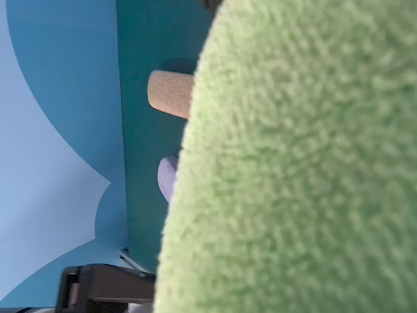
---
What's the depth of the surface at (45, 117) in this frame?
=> 760 mm.
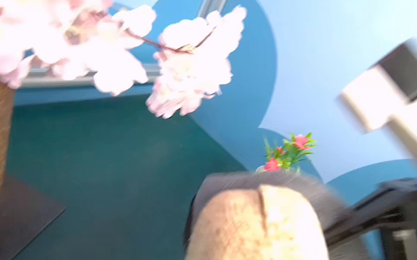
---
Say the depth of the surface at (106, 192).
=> 458 mm.
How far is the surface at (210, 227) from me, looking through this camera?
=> 72 mm.
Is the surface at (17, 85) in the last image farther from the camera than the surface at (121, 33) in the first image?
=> Nope.
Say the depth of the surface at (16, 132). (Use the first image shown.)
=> 727 mm.
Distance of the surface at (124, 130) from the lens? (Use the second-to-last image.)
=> 820 mm.
